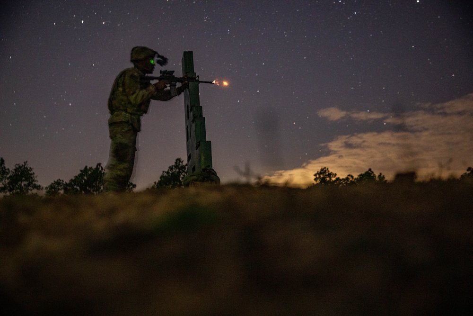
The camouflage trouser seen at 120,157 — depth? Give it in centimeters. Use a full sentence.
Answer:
From where the picture was taken, the camouflage trouser seen at 120,157 is about 454 centimetres away.
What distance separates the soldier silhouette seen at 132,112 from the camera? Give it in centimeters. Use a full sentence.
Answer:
Seen from the camera, the soldier silhouette seen at 132,112 lies at a depth of 473 centimetres.
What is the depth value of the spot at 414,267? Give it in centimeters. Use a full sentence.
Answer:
The camera sees the spot at 414,267 at a depth of 179 centimetres.
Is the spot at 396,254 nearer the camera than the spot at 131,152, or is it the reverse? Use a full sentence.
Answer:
When the spot at 396,254 and the spot at 131,152 are compared by distance to the camera, the closer is the spot at 396,254.
